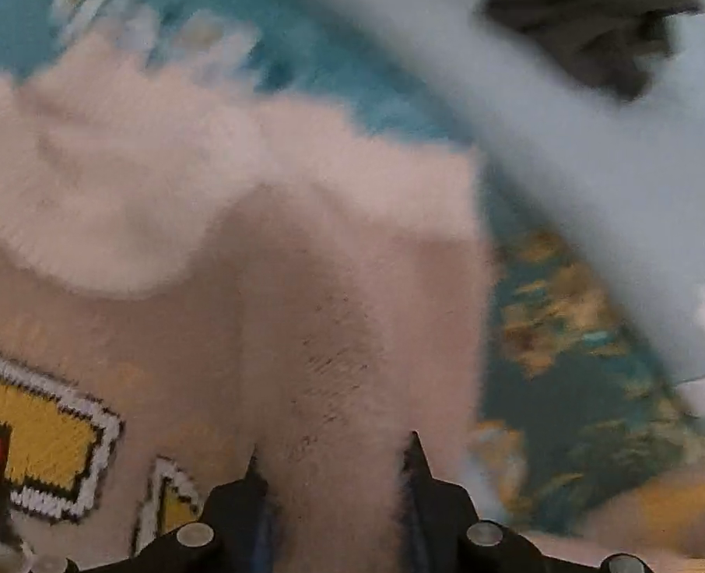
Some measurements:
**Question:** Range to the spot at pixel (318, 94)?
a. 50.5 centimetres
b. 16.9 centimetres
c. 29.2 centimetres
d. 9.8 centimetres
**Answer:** c. 29.2 centimetres

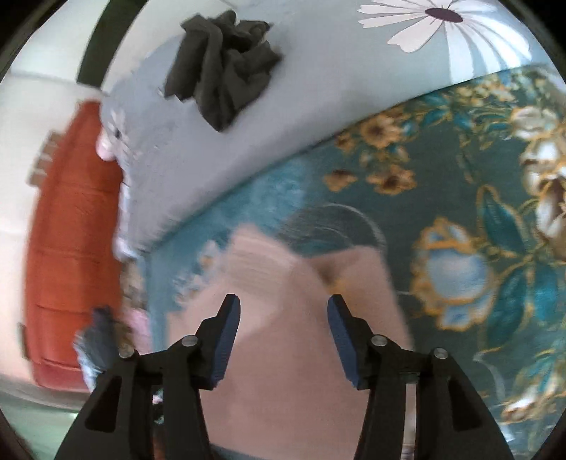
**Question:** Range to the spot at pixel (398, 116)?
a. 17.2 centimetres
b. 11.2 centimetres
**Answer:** a. 17.2 centimetres

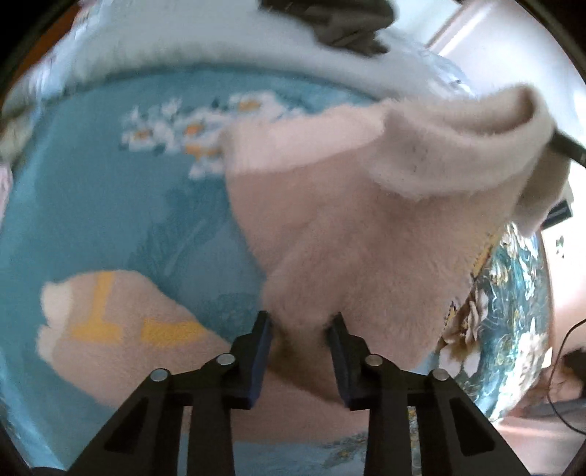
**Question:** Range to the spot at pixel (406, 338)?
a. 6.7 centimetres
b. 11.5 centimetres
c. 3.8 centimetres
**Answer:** b. 11.5 centimetres

